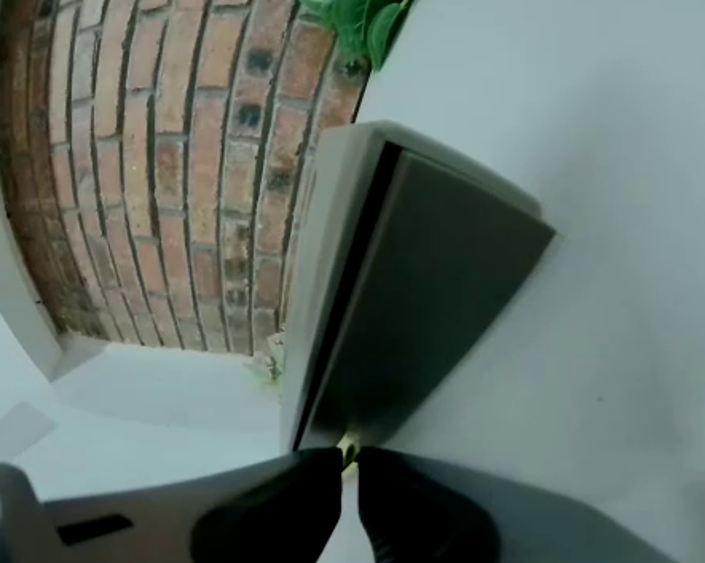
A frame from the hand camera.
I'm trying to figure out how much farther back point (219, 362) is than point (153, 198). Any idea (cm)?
Roughly 19.8 centimeters.
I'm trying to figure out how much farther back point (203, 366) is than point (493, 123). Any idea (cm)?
Roughly 43.0 centimeters.
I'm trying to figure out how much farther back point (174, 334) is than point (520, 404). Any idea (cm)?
Roughly 43.8 centimeters.
